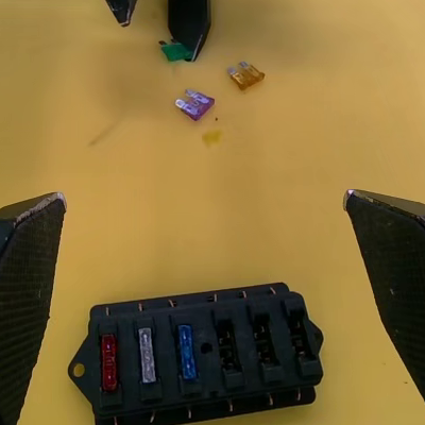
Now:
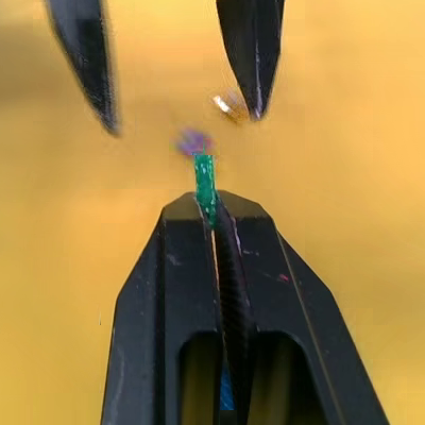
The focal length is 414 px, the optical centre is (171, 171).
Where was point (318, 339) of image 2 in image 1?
on the gripper
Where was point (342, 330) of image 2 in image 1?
on the gripper
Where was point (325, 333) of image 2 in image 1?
on the gripper
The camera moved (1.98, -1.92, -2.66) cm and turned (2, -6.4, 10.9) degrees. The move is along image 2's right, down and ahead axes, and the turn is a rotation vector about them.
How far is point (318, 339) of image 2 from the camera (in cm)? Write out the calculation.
Match in image 1: it moves with the camera, so can't triangulate
Depth by eye ≈ 6.0 cm
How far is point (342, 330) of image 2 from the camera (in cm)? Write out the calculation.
Match in image 1: it moves with the camera, so can't triangulate
Depth by eye ≈ 6.2 cm
